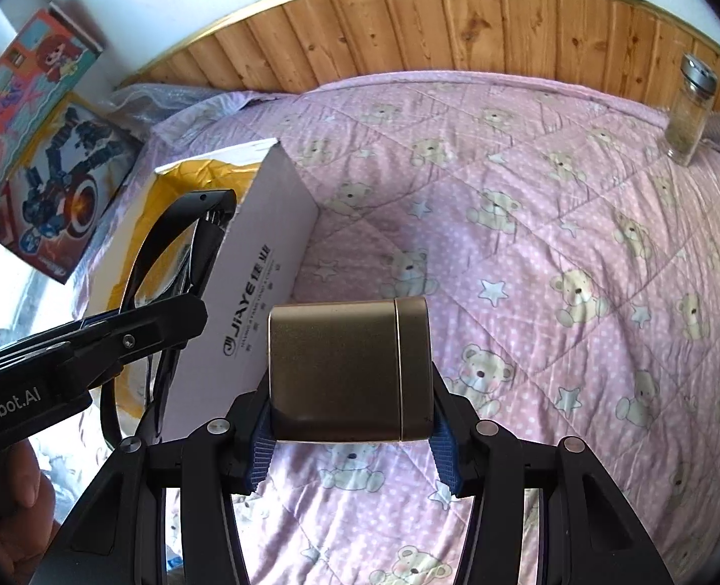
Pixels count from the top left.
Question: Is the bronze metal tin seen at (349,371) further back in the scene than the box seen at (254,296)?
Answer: no

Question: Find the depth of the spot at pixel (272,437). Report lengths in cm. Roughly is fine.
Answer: 9 centimeters

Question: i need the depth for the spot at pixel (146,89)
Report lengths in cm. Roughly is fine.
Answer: 51 centimeters

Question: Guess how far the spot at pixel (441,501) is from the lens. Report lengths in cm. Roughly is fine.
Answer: 21 centimeters

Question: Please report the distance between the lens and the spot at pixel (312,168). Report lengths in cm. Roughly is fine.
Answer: 42 centimeters

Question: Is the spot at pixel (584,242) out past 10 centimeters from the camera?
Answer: yes

